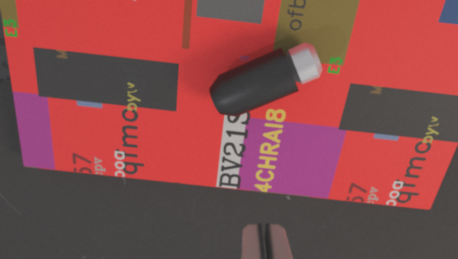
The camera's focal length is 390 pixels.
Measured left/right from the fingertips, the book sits 1.7 inches left.
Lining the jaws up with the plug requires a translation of 0.3 inches right and 0.0 inches up.
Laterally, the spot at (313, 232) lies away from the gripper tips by 1.9 inches right.
